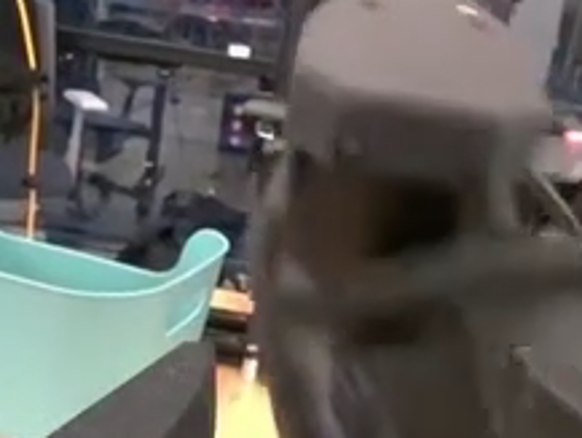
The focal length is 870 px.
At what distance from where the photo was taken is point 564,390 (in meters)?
0.088

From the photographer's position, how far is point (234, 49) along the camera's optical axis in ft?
11.311

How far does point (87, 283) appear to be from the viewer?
64.0 centimetres

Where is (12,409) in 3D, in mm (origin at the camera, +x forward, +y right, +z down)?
(511, -166, 113)

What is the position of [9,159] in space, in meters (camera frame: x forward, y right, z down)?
(2.452, -0.799, -0.166)

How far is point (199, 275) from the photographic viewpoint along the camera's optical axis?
0.544 metres

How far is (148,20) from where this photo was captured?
344.3 centimetres

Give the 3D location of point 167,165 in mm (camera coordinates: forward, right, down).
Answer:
(3516, -500, -215)

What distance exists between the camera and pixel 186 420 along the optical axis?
0.282 ft

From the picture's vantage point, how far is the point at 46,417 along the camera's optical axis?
505 mm

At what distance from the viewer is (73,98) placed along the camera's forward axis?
10.119 ft

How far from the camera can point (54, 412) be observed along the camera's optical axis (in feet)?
1.646
